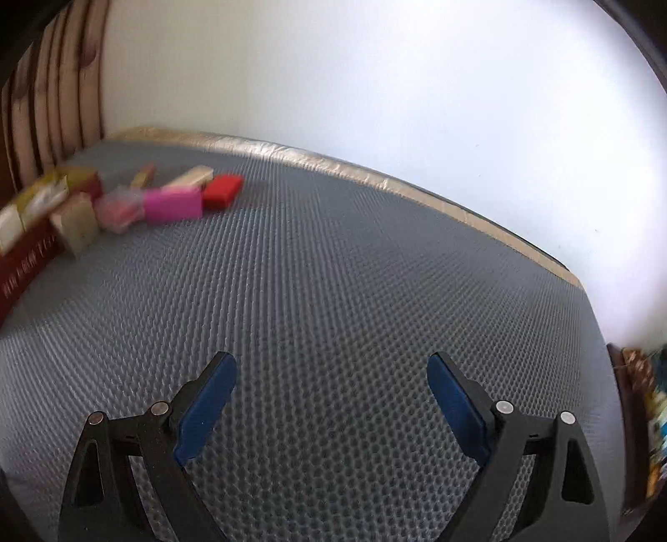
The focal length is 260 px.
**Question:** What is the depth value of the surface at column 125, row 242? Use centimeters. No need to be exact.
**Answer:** 17 cm

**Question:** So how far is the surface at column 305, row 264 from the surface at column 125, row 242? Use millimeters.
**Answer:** 161 mm

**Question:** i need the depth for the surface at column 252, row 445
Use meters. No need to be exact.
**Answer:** 0.09 m

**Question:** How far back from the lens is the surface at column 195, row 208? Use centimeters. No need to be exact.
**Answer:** 20 cm

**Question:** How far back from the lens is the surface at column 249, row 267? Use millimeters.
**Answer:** 171 mm

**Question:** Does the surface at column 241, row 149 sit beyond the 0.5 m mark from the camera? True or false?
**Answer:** False

